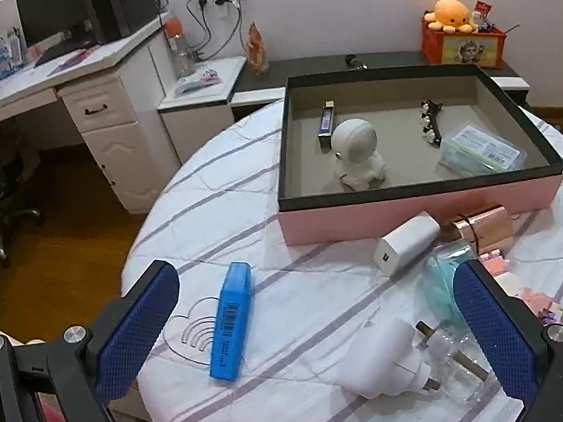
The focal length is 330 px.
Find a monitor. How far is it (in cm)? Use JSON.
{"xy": [51, 0], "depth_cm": 103.1}
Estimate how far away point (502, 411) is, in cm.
15.6
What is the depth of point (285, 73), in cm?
132.9
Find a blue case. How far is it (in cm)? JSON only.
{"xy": [230, 319], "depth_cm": 23.3}
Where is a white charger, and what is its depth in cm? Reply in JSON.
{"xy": [408, 246], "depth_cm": 24.7}
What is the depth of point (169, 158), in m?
1.28
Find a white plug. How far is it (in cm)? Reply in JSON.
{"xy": [389, 362], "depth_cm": 17.2}
